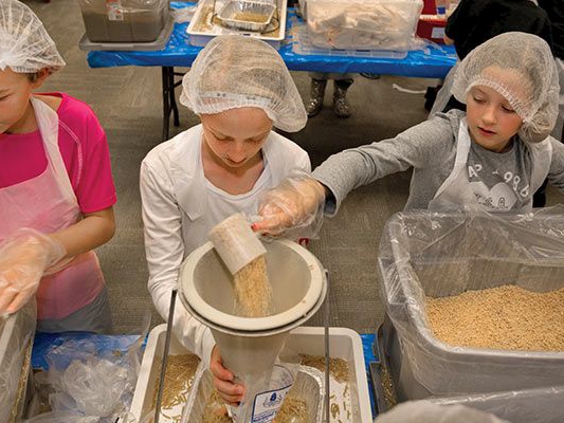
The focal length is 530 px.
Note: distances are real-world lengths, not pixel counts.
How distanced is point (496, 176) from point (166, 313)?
3.01 feet

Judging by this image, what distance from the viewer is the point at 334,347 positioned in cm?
114

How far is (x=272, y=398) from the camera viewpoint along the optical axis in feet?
3.07

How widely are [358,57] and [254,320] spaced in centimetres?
208

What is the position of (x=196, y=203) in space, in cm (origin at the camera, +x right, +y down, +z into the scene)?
(-20, -2, 125)

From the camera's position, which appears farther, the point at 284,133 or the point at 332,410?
the point at 284,133

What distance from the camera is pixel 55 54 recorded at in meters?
1.18

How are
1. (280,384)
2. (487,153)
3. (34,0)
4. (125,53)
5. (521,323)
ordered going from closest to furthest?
1. (280,384)
2. (521,323)
3. (487,153)
4. (125,53)
5. (34,0)

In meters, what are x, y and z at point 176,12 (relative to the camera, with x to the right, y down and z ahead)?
(-0.57, -1.07, 2.82)

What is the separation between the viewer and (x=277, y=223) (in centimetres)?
96

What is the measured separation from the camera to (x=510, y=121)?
1.30 meters

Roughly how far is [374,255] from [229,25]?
1.33 m

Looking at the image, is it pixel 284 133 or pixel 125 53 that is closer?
pixel 125 53

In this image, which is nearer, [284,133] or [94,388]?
[94,388]

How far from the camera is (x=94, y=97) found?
3.81 meters

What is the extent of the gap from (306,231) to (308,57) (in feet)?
5.46

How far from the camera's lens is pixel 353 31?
2.54 metres

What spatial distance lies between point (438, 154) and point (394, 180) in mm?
1861

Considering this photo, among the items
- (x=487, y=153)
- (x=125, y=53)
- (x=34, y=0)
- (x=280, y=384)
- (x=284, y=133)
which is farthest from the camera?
(x=34, y=0)

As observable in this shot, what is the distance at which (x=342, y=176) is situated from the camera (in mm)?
1174

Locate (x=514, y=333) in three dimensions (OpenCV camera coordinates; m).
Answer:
(0.49, 0.26, 1.14)

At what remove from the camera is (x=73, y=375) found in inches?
42.6

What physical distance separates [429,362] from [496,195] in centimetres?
68
